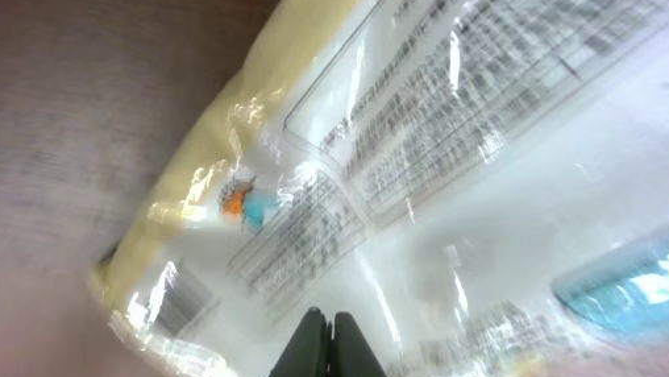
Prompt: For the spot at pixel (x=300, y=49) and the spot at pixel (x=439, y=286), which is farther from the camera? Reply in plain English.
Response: The spot at pixel (x=439, y=286) is further.

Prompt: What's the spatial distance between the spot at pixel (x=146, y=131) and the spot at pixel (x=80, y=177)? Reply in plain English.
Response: About 3.7 centimeters.

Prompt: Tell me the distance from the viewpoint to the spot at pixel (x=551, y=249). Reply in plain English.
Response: Around 11.4 centimeters.

